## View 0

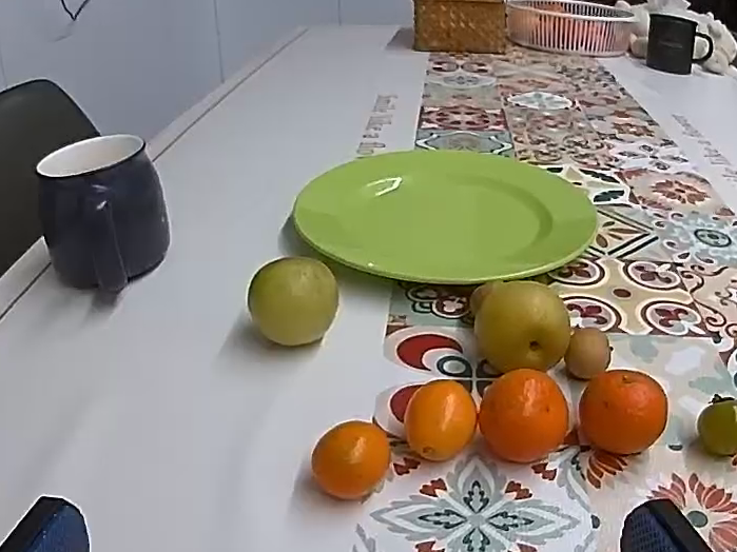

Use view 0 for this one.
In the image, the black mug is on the left.
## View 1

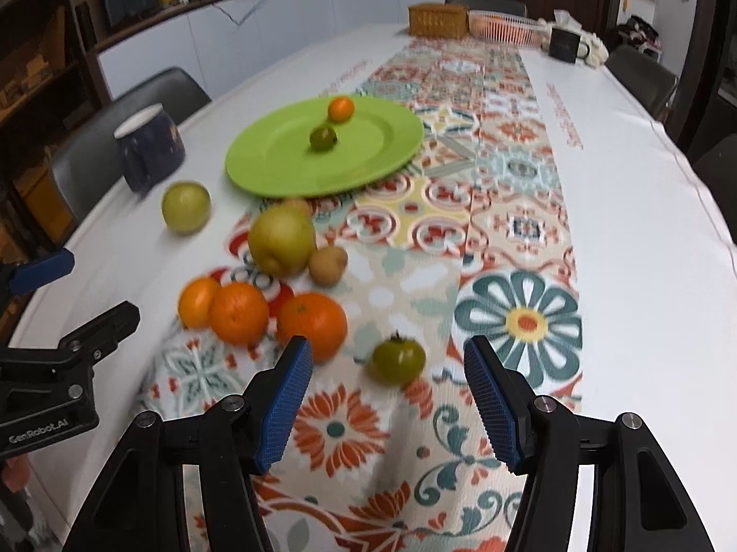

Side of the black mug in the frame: right.
